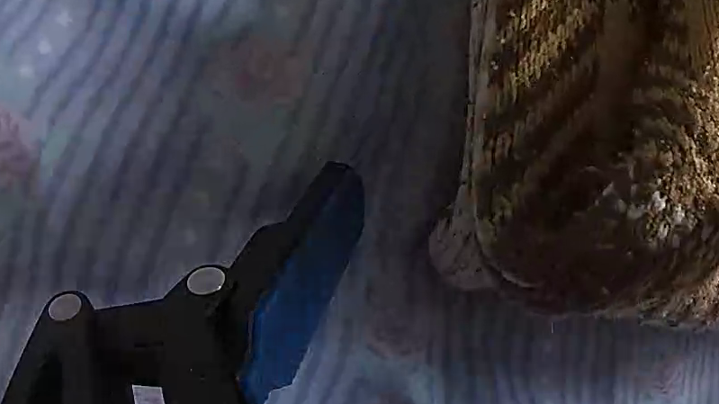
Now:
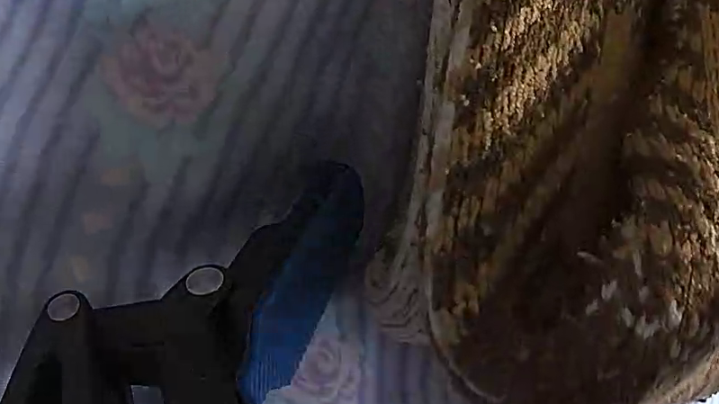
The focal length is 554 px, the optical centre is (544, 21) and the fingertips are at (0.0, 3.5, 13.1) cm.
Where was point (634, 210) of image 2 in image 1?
[632, 141]
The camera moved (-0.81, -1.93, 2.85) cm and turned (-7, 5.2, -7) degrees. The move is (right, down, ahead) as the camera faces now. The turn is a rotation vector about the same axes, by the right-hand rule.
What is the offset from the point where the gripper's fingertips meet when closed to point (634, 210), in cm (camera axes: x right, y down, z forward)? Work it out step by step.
Same point in image 1: (632, 141)
Lens distortion: small
With the camera's turn undone = (632, 141) rotated by (7, -5.2, 7) degrees = (569, 77)
Disparity in y = 77 - 210 = -133 px
Pixels from centre = 77 - 21 = 56 px
Depth = (focal length × move down - pixels from centre × move ahead) / disparity = (554 × (-1.93) - 56 × 2.85) / (-133) = (-1069.22 - 159.6) / (-133) = -1228.82 / (-133) = 9.2 cm
Right of the camera ≈ 1.6 cm
Down from the camera ≈ 3.3 cm
From the fingertips = (right, down, depth) - fingertips = (1.6, 3.3, 9.2) - (0.0, 3.5, 13.1) = (1.6, -0.2, -3.9) cm
Between the fingers? maybe
